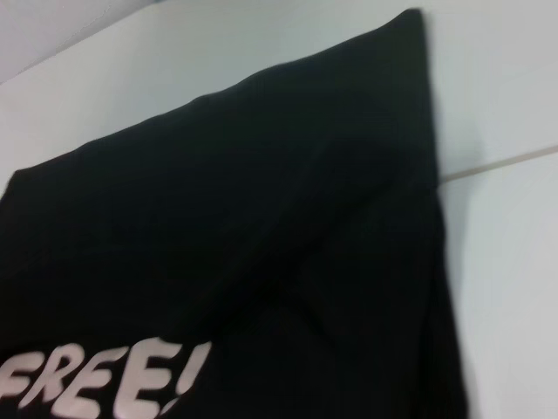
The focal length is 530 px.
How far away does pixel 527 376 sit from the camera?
237 millimetres

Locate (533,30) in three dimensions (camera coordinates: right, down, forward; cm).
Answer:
(18.0, -13.1, 38.5)

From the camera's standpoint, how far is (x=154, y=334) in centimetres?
35.7

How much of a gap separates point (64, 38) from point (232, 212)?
72.0cm

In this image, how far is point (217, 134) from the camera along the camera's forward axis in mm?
494

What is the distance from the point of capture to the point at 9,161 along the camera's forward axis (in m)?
0.739

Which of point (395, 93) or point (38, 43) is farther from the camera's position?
point (38, 43)

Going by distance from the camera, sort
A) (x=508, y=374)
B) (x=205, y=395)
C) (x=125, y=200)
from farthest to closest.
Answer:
1. (x=125, y=200)
2. (x=205, y=395)
3. (x=508, y=374)

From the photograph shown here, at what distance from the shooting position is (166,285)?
385 mm

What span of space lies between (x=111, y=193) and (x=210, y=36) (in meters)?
0.270

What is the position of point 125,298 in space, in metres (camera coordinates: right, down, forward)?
(-0.119, 0.065, 0.397)

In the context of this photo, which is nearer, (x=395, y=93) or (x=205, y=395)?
(x=205, y=395)

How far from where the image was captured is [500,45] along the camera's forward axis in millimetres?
391

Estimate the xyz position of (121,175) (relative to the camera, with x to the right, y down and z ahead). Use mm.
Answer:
(-165, -36, 537)

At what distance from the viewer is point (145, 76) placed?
0.698 meters

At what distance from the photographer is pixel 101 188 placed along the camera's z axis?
0.539 metres

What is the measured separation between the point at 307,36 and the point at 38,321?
1.213 feet

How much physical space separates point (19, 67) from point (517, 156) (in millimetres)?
963

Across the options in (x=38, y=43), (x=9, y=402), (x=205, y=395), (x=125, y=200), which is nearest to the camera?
(x=205, y=395)

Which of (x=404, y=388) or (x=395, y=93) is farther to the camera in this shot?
(x=395, y=93)

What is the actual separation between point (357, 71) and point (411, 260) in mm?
216

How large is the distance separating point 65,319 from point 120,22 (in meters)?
0.652

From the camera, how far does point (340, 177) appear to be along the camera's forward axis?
316mm
